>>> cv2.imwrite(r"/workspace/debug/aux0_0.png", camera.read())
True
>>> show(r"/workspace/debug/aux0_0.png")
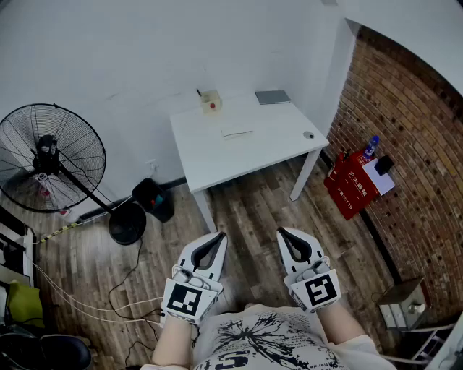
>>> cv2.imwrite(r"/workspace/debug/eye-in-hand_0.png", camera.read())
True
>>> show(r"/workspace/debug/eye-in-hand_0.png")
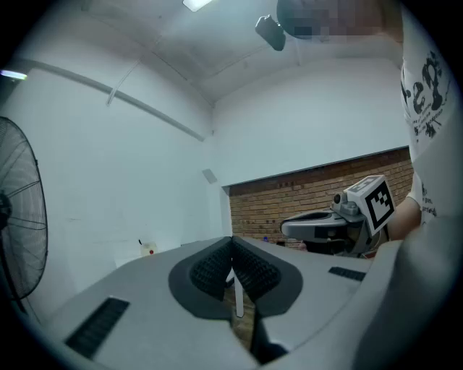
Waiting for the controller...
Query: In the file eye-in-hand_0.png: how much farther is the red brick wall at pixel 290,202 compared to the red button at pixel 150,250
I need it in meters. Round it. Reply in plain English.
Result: Along the optical axis, the red brick wall at pixel 290,202 is offset behind the red button at pixel 150,250 by 0.5 m.
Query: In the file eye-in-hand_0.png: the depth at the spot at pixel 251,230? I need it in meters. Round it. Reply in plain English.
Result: The spot at pixel 251,230 has a depth from the camera of 1.4 m.
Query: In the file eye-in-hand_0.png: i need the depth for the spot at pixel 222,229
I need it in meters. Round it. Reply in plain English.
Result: The image puts the spot at pixel 222,229 at a depth of 1.4 m.
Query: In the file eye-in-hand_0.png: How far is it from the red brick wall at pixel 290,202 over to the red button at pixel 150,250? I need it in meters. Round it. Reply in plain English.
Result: Between the red brick wall at pixel 290,202 and the red button at pixel 150,250, the distance is 1.5 m.
